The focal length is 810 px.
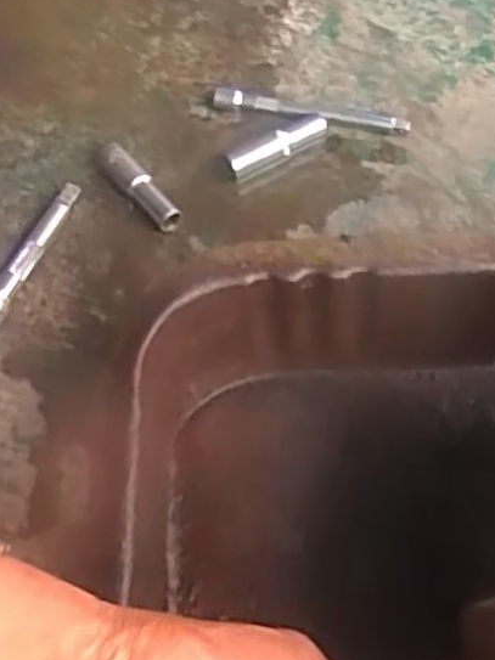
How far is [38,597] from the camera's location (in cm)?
27.2

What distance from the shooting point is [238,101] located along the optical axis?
60.2 centimetres

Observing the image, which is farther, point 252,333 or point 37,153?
point 37,153

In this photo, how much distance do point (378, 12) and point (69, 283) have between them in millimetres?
348

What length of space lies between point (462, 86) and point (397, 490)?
1.023 ft

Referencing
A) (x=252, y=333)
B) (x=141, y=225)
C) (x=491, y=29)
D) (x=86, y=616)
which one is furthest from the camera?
(x=491, y=29)

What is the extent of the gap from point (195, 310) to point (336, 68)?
0.963ft

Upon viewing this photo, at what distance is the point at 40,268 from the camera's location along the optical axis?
0.55 meters

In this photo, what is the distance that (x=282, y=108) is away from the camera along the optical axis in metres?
0.60

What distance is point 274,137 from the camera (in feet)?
1.88

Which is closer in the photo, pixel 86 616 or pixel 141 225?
pixel 86 616

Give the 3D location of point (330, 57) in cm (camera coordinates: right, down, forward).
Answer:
(6.7, -22.1, 62.7)

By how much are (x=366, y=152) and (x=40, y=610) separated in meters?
0.40

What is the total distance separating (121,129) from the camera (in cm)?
61.5

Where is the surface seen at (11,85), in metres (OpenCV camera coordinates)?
(-0.194, -0.200, 0.642)

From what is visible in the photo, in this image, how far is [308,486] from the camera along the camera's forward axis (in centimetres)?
47.8

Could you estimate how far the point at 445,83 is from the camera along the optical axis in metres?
0.60

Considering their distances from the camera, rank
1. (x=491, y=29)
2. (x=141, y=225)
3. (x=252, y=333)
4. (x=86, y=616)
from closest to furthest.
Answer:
(x=86, y=616) < (x=252, y=333) < (x=141, y=225) < (x=491, y=29)

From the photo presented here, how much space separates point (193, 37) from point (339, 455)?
14.63 inches

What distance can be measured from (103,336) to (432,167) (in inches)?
10.09

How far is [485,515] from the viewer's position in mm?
461

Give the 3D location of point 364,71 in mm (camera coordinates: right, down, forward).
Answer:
(94, -206, 616)
